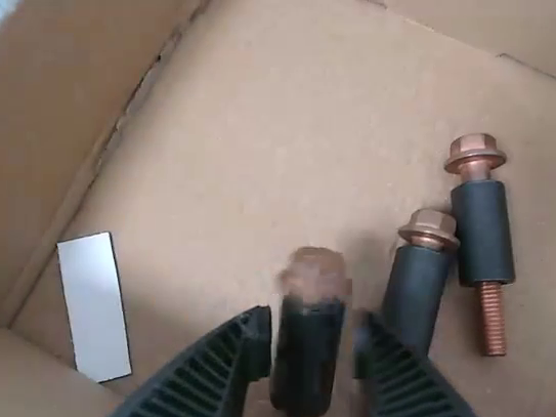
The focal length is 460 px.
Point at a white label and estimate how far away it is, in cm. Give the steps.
Pixel: (93, 305)
Endpoints: (83, 237), (107, 382)
Span in pixels = √((107 - 83)² + (382 - 237)²) = 147 px
True span ≈ 5.0 cm
Depth = focal length · true span / span in pixels = 460 · 5.0 / 147 = 15.6 cm
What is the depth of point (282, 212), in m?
0.168
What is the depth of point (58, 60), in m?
0.132
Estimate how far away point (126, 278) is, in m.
0.161
